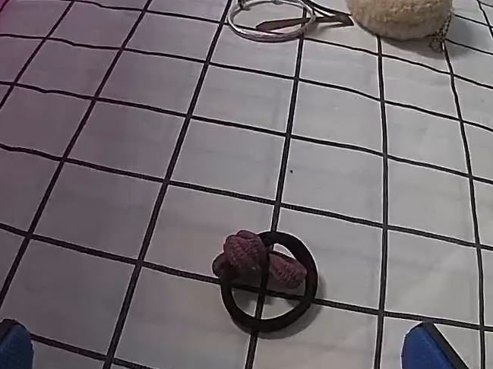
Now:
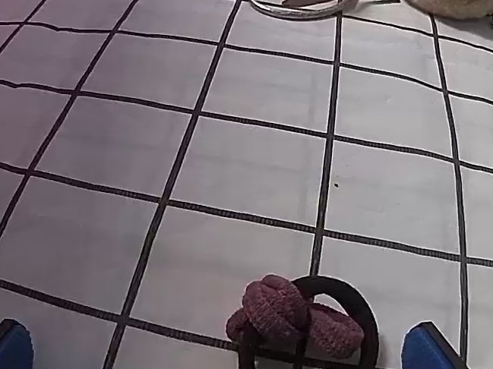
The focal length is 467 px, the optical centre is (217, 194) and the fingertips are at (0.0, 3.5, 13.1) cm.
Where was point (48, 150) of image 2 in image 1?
[77, 143]
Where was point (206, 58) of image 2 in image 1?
[196, 73]
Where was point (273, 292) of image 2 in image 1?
[244, 240]
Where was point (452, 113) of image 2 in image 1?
[386, 118]
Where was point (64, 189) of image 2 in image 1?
[90, 172]
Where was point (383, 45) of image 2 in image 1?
[335, 63]
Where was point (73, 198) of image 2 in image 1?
[97, 179]
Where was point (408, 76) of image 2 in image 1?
[353, 89]
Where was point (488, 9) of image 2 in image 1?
[427, 31]
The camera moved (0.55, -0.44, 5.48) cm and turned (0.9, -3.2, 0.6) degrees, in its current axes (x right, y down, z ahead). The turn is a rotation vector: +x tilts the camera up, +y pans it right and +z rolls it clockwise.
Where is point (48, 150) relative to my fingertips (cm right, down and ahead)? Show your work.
Match in image 1: (77, 143)
Lens distortion: small
Without the rotation = (77, 143) rotated by (-0.9, 3.2, -0.6) degrees = (105, 152)
Parallax in x = 105 − 48 = 57 px
Pixels from centre = 105 − 217 = -112 px
Depth = (focal length × move right − pixels from centre × move ahead) ÷ parallax = (467 × 0.55 − (-112) × 5.48) ÷ 57 = (256.85 − (-613.76)) ÷ 57 = 870.61 ÷ 57 = 15.3 cm
Right of the camera ≈ -5.8 cm
Down from the camera ≈ -1.5 cm
Offset = (right, down, depth) − fingertips = (-5.8, -1.5, 15.3) − (0.0, 3.5, 13.1) = (-5.8, -5.0, 2.2) cm
Between the fingers? no
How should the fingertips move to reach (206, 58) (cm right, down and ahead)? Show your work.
Match in image 1: (196, 73)
Lens distortion: small
Without the rotation = (196, 73) rotated by (-0.9, 3.2, -0.6) degrees = (221, 81)
Parallax in y = 81 − 58 = 23 px
Pixels from centre = 81 − 194 = -113 px
Depth = (focal length × move down − pixels from centre × move ahead) ÷ parallax = (467 × (-0.44) − (-113) × 5.48) ÷ 23 = (-205.48 − (-619.24)) ÷ 23 = 413.76 ÷ 23 = 18.0 cm
Right of the camera ≈ -0.4 cm
Down from the camera ≈ -5.4 cm
Offset = (right, down, depth) − fingertips = (-0.4, -5.4, 18.0) − (0.0, 3.5, 13.1) = (-0.4, -8.9, 4.9) cm
Between the fingers? no
